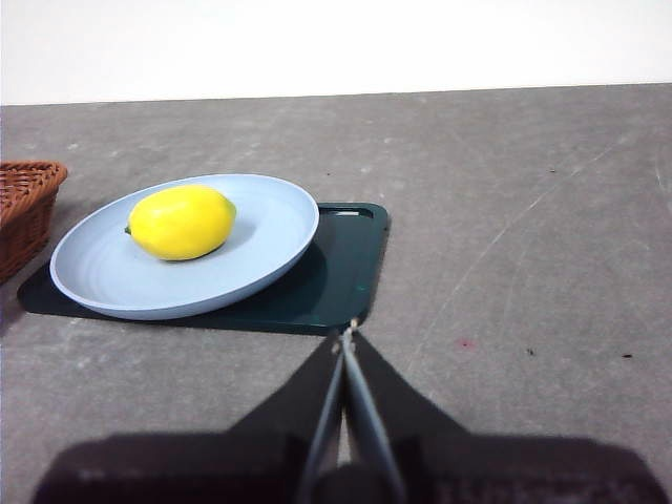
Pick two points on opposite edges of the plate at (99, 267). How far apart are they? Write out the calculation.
True span ~ 18.9 cm
Edges: (51, 277), (319, 217)
Apparent span = sqrt((319 - 51)**2 + (277 - 217)**2) = 275 px
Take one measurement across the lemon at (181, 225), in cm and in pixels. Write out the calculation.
True span ~ 5.5 cm
Edges: (181, 186), (181, 259)
Apparent span = 259 - 186 = 73 px
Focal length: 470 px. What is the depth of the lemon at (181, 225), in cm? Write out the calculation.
Depth = focal length * true span / apparent span = 470 * 5.5 / 73 = 35.4 cm
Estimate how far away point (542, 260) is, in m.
0.350
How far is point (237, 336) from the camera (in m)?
0.308
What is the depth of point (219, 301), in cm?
30.2
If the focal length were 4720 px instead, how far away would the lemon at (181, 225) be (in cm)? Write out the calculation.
Depth = focal length * true span / apparent span = 4720 * 5.5 / 73 = 355.6 cm
